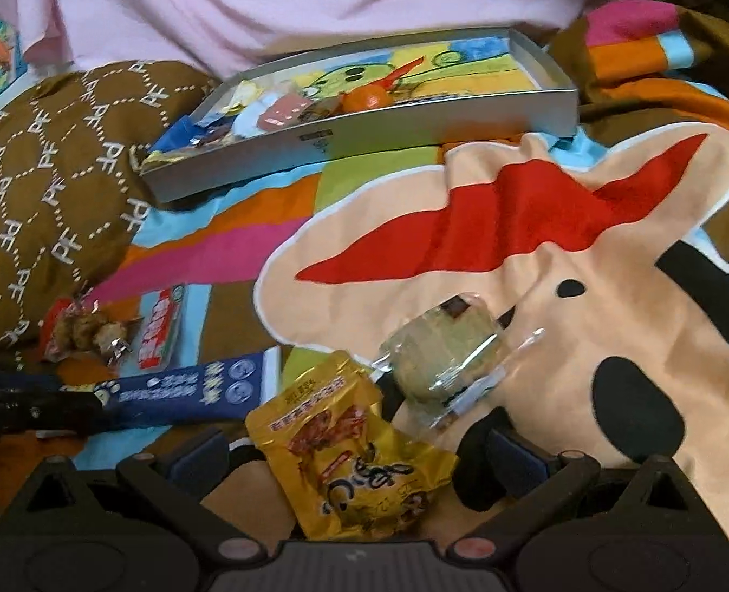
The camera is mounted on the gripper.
1. What's the camera depth reading for the point at 186,138? Round it.
roughly 0.35 m
2. What's the camera depth reading for the point at 695,250? Round it.
roughly 0.13 m
3. What's the camera depth reading for the point at 162,386? Round it.
roughly 0.20 m
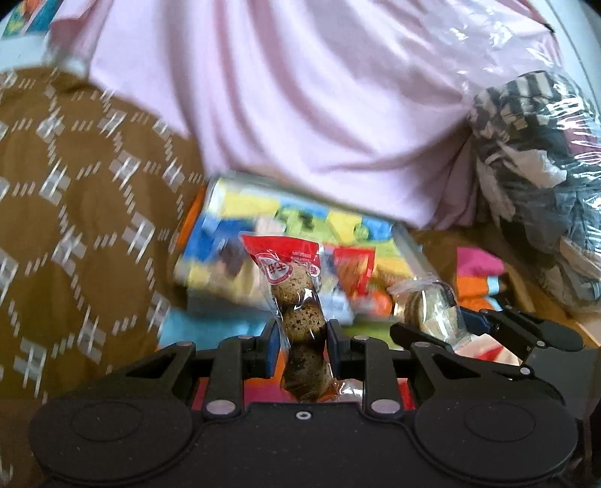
4. What's the camera depth reading for the point at 202,105? Round it.
roughly 0.34 m
5. What's the camera depth reading for the point at 253,123? Round it.
roughly 0.38 m
6. What's the camera depth reading for the point at 419,98? Round it.
roughly 0.47 m
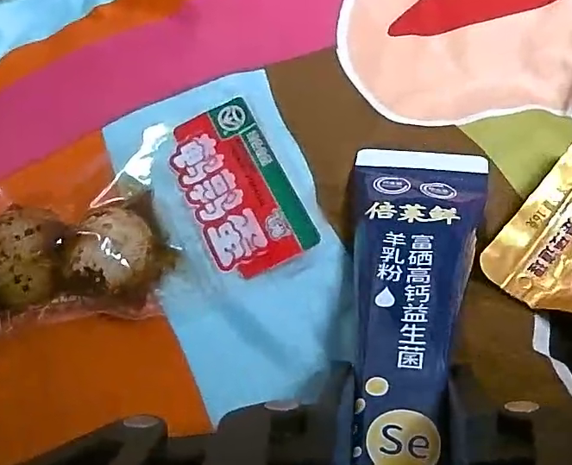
7. What's the camera depth reading for the point at 561,198? Round it.
roughly 0.19 m
8. What's the camera depth reading for the point at 482,339? Round it.
roughly 0.17 m
9. What's the camera depth reading for the point at 526,214? Round it.
roughly 0.19 m
